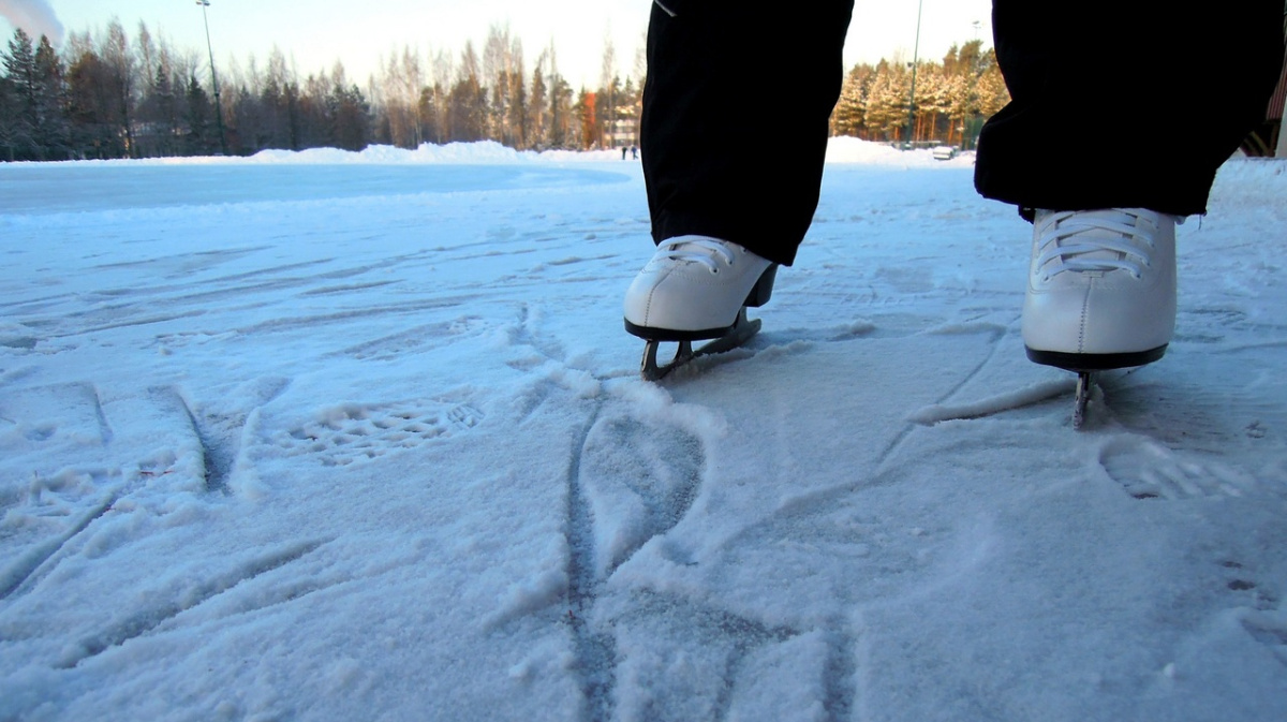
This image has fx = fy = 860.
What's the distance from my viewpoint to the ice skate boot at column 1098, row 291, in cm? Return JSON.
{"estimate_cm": 54.4}

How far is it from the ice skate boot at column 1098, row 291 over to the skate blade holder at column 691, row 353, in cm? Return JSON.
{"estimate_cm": 30.5}

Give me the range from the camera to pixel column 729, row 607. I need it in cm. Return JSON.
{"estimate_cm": 39.0}

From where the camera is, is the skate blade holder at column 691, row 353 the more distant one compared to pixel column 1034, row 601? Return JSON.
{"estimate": true}

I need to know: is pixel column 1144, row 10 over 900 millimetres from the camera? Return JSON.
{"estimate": false}

